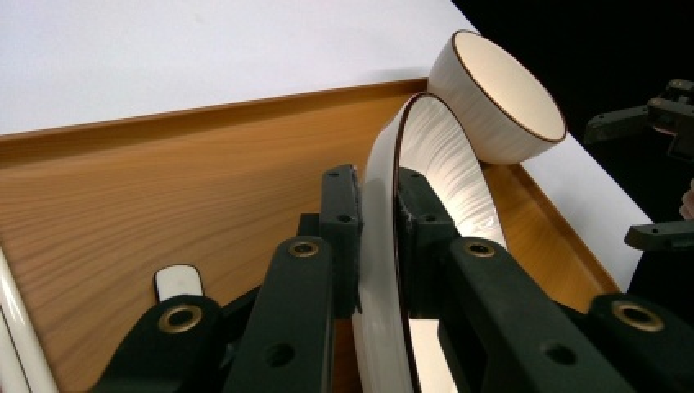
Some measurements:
Question: Along the viewing direction, how far away is the surface at x=337, y=246 in cm? Answer in JSON.
Answer: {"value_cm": 8.3}

Question: At what distance from the camera does the surface at x=439, y=79 appear in cm? Answer in JSON.
Answer: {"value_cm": 26.0}

Question: distance from camera to the surface at x=640, y=230 in cm? Answer in JSON.
Answer: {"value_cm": 21.8}

